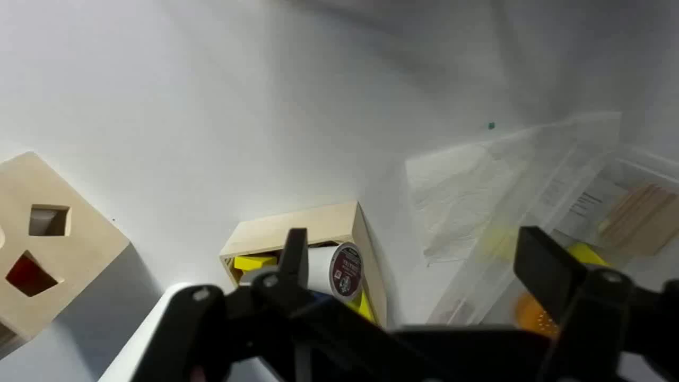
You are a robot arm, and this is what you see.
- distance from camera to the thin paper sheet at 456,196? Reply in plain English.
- 0.370m.
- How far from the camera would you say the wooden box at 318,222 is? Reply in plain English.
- Close to 0.371m.
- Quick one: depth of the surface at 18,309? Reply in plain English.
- Estimated at 0.322m.
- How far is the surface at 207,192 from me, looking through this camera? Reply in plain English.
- That's 0.405m.
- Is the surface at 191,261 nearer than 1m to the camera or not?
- yep
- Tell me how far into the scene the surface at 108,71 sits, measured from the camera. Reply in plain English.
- 0.356m, roughly.
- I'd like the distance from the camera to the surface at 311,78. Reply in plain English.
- Approximately 0.335m.
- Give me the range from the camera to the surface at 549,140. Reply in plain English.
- Around 0.335m.
